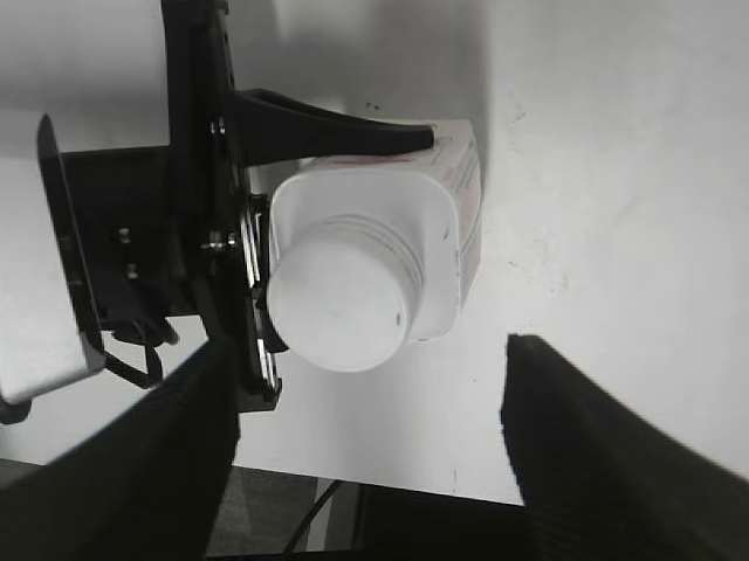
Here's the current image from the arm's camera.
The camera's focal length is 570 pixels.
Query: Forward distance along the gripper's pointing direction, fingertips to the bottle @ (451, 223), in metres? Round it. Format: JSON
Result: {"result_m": 0.05}
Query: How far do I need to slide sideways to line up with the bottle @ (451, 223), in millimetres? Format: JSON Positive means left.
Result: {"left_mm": -24}
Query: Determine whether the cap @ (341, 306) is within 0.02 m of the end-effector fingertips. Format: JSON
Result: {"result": false}
